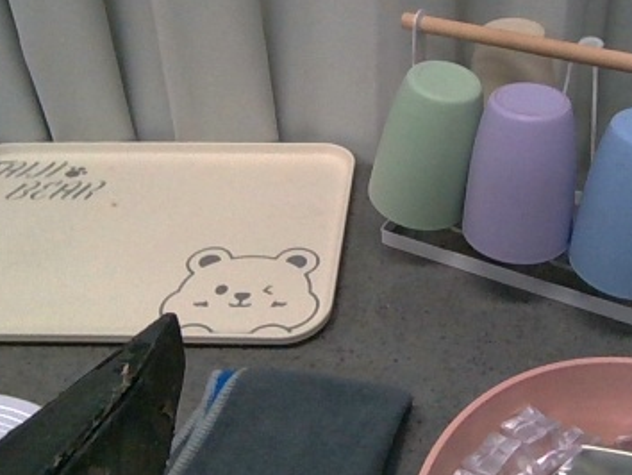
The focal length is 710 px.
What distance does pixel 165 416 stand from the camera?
0.098 meters

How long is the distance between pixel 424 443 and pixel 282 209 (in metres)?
0.277

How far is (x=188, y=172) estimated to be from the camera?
0.714 m

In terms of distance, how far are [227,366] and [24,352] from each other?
149mm

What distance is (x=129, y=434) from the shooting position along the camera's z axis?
88mm

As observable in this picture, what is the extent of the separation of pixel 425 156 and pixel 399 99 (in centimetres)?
4.5

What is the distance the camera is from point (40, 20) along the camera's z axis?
0.652 m

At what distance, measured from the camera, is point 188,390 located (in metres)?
0.489

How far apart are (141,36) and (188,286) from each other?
26.3 cm

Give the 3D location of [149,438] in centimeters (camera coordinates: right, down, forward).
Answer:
(-2.0, 2.5, 9.3)

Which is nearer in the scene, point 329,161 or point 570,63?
point 570,63

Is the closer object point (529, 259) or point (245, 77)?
point (529, 259)

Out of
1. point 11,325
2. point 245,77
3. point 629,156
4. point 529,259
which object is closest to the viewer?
point 629,156

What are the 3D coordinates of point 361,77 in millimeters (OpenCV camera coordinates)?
(43, -150, 659)

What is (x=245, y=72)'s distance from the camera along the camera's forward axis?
0.675m

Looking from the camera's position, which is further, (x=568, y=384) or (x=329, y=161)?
(x=329, y=161)

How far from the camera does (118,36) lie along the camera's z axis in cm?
69.3

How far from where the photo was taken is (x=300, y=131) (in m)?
0.727

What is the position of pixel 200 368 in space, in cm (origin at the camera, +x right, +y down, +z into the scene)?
(-7.6, 8.8, 50.3)

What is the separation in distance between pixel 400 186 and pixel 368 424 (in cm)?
16.8

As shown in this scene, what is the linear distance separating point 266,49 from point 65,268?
0.265 meters

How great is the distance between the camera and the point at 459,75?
1.573ft

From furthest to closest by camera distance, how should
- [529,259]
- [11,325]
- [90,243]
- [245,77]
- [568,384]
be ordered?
[245,77], [90,243], [11,325], [529,259], [568,384]
